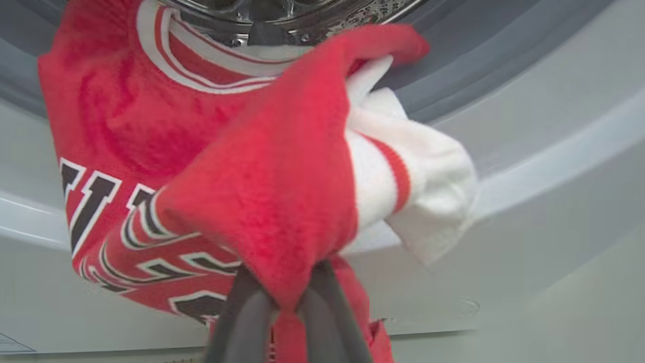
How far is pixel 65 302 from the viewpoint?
0.702ft

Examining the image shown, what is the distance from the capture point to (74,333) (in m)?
0.258

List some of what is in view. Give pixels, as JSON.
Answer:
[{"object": "clothes", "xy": [227, 148]}]

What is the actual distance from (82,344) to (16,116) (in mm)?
251

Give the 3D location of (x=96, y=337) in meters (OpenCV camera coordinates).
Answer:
(-0.200, 0.140, 0.272)

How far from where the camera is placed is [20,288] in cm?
19.3

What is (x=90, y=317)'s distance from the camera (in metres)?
0.240

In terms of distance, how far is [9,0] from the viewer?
128 mm

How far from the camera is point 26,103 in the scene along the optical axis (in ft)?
0.413

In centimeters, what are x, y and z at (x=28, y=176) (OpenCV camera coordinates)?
(-14.9, -0.3, 15.2)

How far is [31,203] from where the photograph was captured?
161mm

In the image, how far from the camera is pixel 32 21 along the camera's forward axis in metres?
0.133
